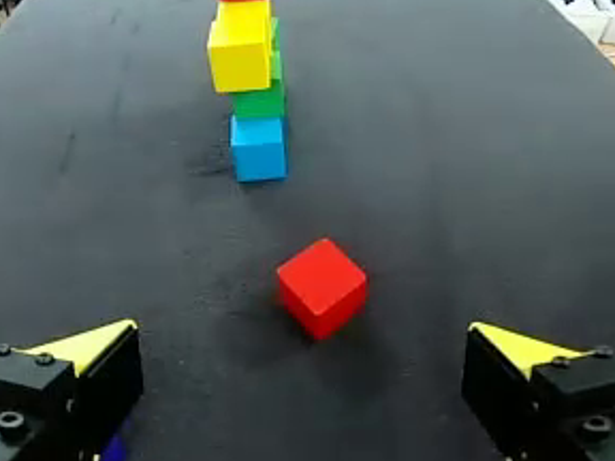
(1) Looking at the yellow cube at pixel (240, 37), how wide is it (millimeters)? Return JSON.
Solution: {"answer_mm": 32}
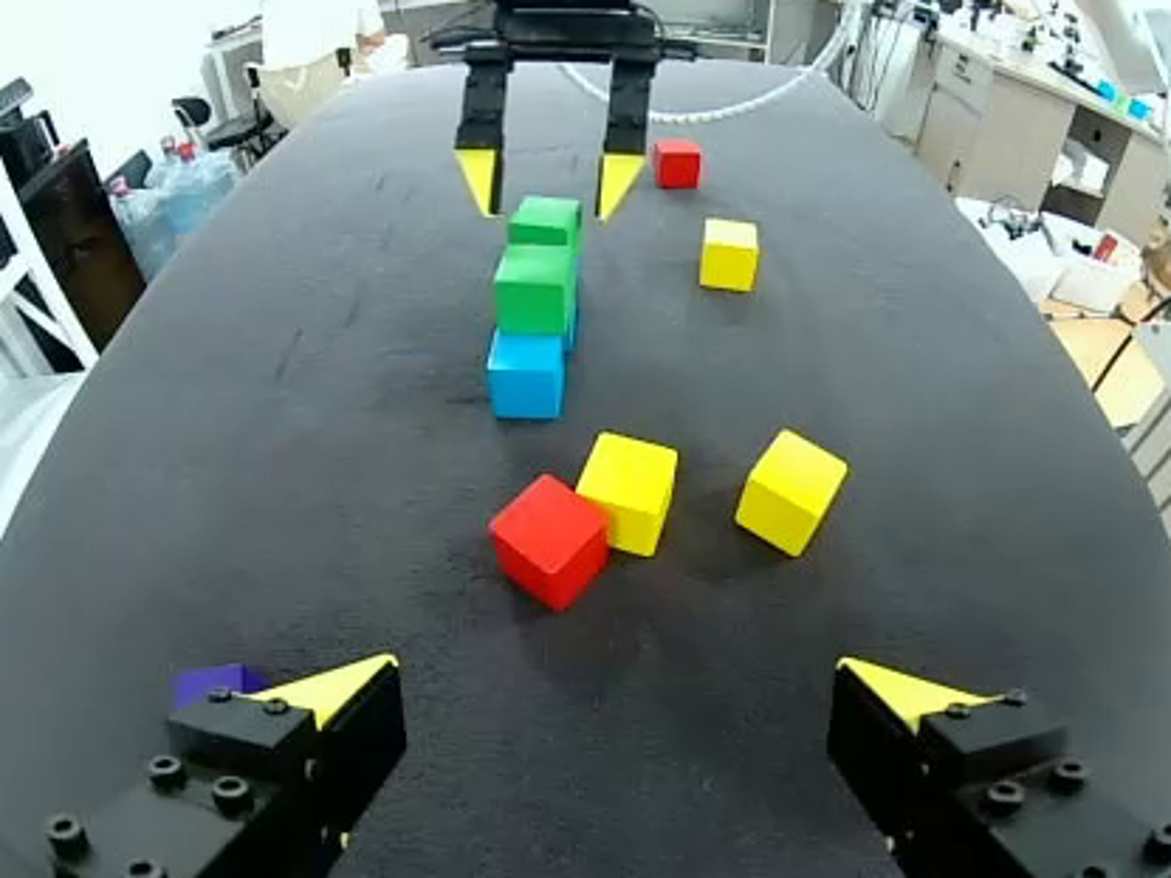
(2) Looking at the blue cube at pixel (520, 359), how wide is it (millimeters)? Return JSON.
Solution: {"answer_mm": 31}
